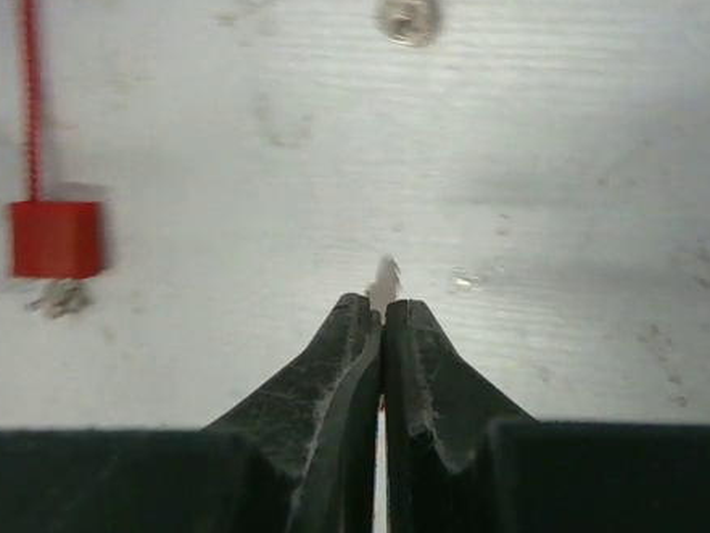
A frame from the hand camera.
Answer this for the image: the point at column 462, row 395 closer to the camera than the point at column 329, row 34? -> Yes
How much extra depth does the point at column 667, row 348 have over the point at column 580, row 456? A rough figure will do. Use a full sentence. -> The additional distance from the camera to the point at column 667, row 348, beyond the point at column 580, row 456, is 19 cm.
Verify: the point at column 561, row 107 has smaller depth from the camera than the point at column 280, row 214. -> Yes
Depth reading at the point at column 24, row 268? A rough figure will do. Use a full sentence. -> In this image, the depth of the point at column 24, row 268 is roughly 29 cm.
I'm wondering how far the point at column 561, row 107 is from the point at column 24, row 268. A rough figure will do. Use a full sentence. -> A straight line from the point at column 24, row 268 to the point at column 561, row 107 would be 22 cm long.
